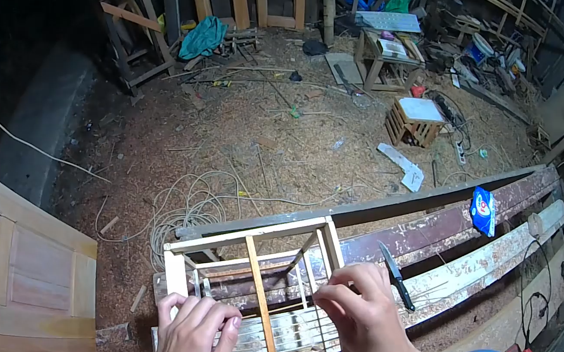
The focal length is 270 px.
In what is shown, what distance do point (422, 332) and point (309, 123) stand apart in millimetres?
1314

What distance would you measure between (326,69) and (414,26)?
1176mm

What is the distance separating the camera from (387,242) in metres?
0.687

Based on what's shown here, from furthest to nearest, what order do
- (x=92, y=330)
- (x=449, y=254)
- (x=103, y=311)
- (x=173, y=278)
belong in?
(x=449, y=254) > (x=103, y=311) > (x=92, y=330) > (x=173, y=278)

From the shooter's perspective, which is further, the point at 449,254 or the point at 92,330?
the point at 449,254

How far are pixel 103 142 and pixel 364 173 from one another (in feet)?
5.621

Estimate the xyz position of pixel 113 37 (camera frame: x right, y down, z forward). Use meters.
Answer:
(-1.133, -1.026, 1.409)

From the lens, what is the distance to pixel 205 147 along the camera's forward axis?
148.9cm

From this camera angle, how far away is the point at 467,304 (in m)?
0.926

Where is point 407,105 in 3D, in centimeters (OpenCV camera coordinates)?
(75.0, -41.9, 140.7)

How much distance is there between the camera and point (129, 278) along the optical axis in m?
1.058

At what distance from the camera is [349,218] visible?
77.2 cm

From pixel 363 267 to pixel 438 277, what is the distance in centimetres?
57.6

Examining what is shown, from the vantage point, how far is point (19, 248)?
584mm

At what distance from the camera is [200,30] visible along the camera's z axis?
1.800 meters

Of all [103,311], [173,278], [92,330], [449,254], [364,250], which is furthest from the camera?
[449,254]

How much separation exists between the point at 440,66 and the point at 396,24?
0.565m

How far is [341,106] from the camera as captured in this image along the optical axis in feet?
5.768

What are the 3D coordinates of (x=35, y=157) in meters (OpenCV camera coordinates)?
(-1.869, -0.191, 1.380)

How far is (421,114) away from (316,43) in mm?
1106

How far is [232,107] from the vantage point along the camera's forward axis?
165.7cm

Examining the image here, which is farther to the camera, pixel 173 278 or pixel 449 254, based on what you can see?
pixel 449 254
